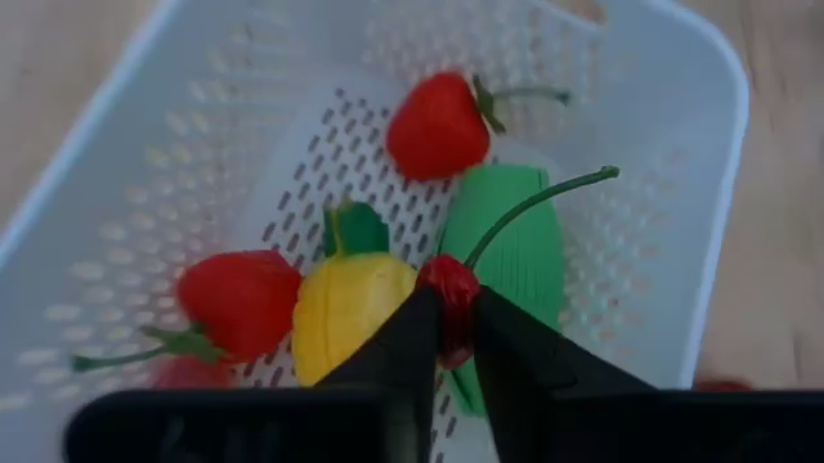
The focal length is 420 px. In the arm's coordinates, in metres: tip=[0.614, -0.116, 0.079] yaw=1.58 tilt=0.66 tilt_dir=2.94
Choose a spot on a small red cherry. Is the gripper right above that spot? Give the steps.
Small red cherry: pixel (448, 290)
Spot straight below the gripper: (453, 308)
Error right in the image ≈ -0.004 m
Error up in the image ≈ 0.004 m
Image right, in the arm's axes = (cos(yaw), sin(yaw)) = (cos(1.58), sin(1.58)) = (-0.009, 1.000)
Image up, in the arm's axes = (-sin(yaw), cos(yaw)) = (-1.000, -0.009)
Move = error right · image right + error up · image up = -0.004 · (-0.009, 1.000) + 0.004 · (-1.000, -0.009) = (-0.004, -0.004) m
Goal = tip + move = (0.614, -0.116) + (-0.004, -0.004) = (0.610, -0.120) m
Distance to move = √((-0.004)² + (-0.004)²) = 0.006 m
Lined up (within 0.02 m)? 0.006 < 0.02, so yes
